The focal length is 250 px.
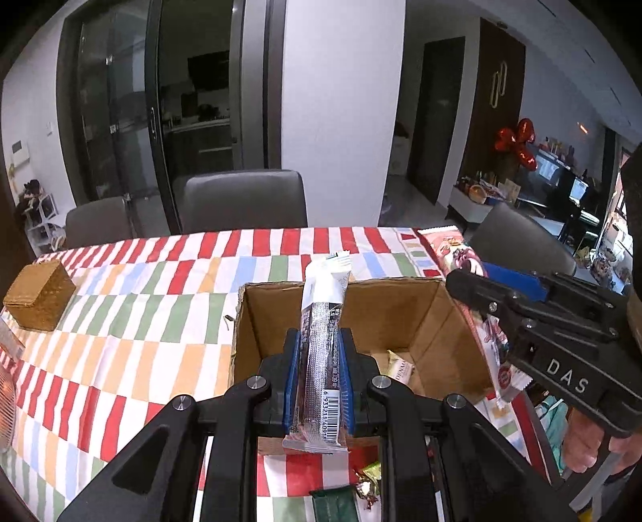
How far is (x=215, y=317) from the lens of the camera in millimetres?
395

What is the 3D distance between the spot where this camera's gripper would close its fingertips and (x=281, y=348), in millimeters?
208

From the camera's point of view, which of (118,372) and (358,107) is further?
(358,107)

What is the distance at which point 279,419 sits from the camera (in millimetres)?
65

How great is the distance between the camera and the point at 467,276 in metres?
0.123

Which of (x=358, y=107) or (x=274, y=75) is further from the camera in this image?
(x=358, y=107)

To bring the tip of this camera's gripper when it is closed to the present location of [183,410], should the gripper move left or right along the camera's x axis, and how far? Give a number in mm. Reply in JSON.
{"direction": "left", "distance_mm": 42}

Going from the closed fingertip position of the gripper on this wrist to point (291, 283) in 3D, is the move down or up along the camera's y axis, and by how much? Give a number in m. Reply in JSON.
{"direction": "up", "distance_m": 0.024}

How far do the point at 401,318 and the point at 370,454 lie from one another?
0.601 ft

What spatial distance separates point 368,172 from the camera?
1.299 m

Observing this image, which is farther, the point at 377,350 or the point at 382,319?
the point at 377,350

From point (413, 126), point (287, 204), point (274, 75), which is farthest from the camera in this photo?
point (413, 126)

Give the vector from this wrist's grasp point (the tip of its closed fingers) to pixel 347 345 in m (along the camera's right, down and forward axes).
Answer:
(0.013, -0.003, -0.027)

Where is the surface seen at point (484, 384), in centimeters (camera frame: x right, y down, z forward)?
(16.5, 11.1, 18.7)

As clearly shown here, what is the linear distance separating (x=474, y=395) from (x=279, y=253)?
45.6cm

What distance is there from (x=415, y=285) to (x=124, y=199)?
0.812m

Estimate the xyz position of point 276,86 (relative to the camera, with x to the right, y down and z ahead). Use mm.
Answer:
(-204, -906, 941)

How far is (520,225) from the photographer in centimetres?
56.6

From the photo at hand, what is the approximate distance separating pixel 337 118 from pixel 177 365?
1.245m

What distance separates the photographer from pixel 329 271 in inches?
5.20

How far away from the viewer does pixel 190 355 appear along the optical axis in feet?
1.095

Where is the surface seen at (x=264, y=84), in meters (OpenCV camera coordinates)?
(-0.275, -0.961, 0.969)

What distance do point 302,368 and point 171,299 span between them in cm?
41.3

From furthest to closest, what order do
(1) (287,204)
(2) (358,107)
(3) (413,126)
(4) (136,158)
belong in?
(3) (413,126), (4) (136,158), (2) (358,107), (1) (287,204)

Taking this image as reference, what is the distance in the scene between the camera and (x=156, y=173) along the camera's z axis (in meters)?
1.211

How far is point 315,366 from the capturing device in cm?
10.4

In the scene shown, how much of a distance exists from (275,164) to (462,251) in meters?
1.261
